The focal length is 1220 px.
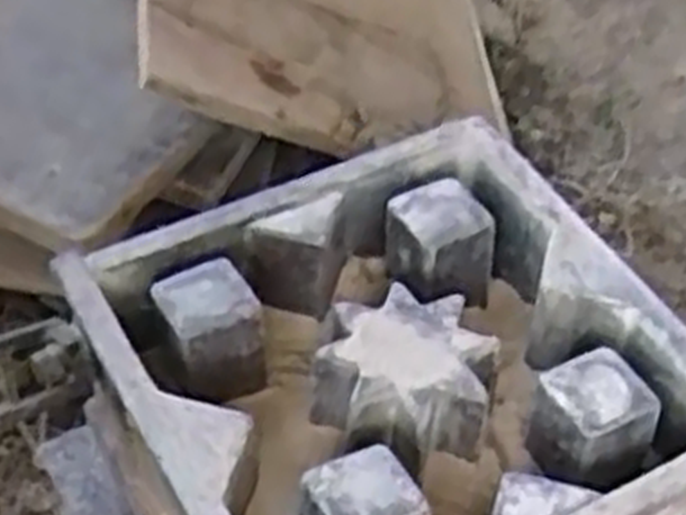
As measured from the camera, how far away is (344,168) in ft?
1.91

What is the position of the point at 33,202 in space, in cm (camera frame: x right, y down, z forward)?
(-16.8, -3.0, 66.8)

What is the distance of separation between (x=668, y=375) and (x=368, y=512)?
15.7 centimetres

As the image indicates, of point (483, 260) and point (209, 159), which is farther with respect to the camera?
point (209, 159)

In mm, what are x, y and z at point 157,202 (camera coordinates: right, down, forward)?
(-106, -31, 702)

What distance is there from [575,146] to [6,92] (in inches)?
14.74

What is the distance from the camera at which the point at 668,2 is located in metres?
0.94

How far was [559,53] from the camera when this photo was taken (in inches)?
35.47

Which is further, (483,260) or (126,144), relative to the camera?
(126,144)

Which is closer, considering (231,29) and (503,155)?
(503,155)

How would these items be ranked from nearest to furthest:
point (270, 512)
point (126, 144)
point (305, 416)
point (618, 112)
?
point (270, 512)
point (305, 416)
point (126, 144)
point (618, 112)

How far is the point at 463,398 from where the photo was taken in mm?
507

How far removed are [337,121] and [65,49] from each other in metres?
0.17

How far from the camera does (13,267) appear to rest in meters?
0.69

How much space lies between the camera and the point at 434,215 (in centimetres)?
57.2

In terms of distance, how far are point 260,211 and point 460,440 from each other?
0.461 feet

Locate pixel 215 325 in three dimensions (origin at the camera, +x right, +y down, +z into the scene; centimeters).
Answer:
(-5.5, 2.9, 52.2)

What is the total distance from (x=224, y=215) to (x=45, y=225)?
0.14 meters

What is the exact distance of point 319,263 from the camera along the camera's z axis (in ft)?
1.85

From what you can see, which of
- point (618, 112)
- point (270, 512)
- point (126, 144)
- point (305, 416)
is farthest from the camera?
point (618, 112)

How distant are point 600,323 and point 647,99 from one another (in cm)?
33.7

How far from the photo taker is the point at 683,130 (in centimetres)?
83.8

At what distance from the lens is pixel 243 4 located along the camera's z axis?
2.371 feet
